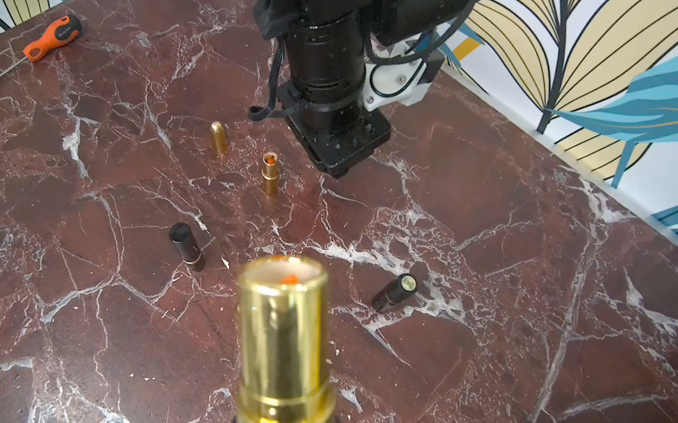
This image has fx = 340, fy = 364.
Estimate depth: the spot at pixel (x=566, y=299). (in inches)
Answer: about 16.7 inches
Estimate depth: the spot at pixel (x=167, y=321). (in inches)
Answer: about 12.8 inches
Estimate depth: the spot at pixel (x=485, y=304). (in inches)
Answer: about 15.9 inches
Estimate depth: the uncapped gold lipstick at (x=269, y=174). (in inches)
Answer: about 14.7 inches
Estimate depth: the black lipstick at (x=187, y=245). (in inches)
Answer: about 11.5 inches
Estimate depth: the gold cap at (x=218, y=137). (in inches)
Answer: about 15.8 inches
